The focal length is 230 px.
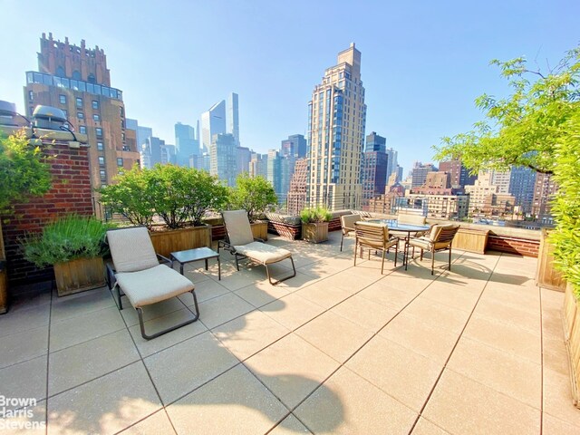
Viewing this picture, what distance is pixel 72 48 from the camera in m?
43.8

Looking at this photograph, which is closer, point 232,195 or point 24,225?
point 24,225

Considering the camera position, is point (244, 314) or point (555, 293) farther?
point (555, 293)

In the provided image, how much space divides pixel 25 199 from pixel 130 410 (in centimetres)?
334

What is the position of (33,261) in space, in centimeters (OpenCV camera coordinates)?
(-340, 58, 300)

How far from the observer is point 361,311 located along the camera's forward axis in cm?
278

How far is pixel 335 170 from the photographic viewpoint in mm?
56000

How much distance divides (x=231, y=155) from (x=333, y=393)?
8426 centimetres

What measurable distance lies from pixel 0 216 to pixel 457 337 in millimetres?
5996

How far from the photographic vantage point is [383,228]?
3.99 meters

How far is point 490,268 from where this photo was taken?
437 centimetres

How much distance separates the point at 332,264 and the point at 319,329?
2.17 meters

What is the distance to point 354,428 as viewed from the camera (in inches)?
54.8

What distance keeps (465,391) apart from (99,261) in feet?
14.7

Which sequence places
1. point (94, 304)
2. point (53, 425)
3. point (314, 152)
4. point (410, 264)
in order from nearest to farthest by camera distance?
point (53, 425) < point (94, 304) < point (410, 264) < point (314, 152)

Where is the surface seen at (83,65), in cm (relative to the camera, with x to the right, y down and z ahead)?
(-4071, -2997, 4462)

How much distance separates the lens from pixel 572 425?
1437 millimetres

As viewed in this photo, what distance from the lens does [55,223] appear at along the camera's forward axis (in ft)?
11.1

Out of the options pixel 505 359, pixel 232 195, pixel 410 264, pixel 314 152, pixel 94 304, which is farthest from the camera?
pixel 314 152

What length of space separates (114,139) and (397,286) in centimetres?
5176

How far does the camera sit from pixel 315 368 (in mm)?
1873

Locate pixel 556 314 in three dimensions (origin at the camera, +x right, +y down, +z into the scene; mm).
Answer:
(3298, 1193, 2793)
